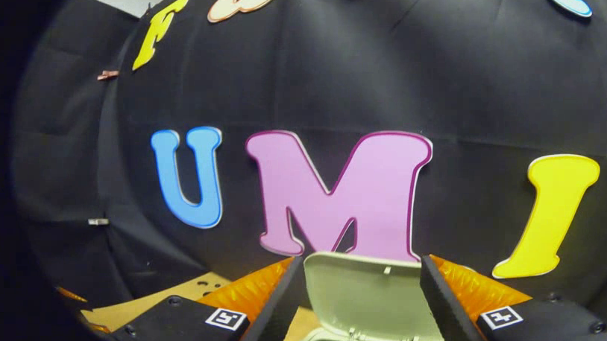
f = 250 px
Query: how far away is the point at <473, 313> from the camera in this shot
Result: The depth is 2.4in.
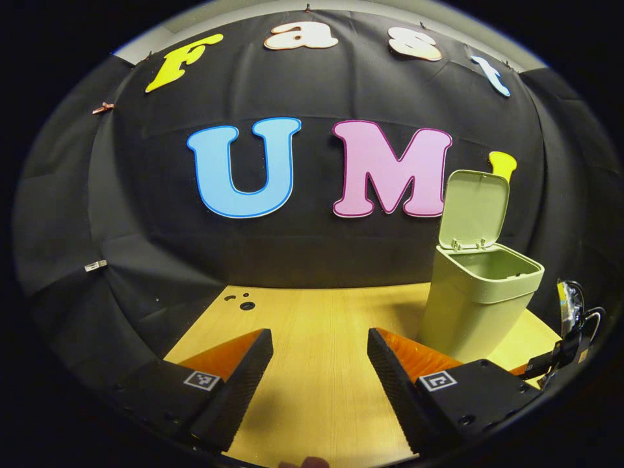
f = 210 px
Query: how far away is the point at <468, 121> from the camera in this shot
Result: The depth is 16.5in.
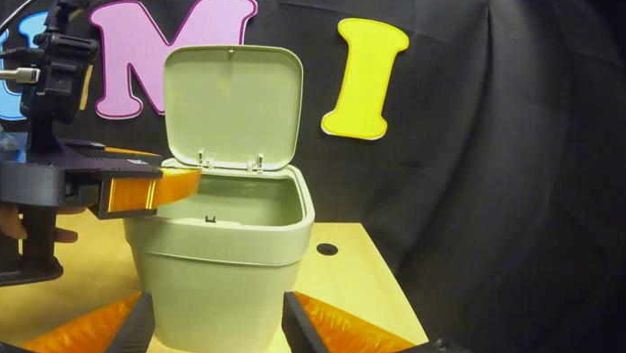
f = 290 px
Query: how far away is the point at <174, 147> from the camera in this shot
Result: The depth is 14.8in.
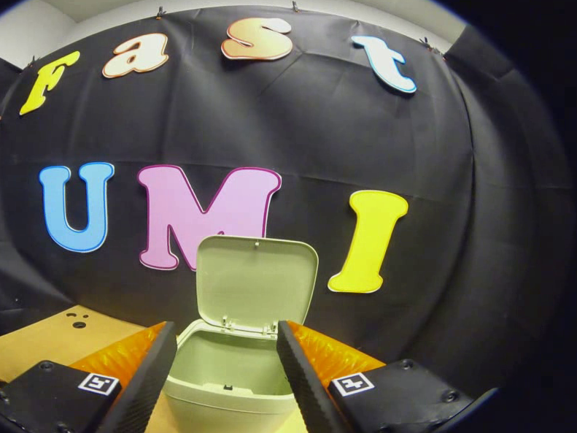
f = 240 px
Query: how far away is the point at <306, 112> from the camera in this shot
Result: The depth is 19.1in.
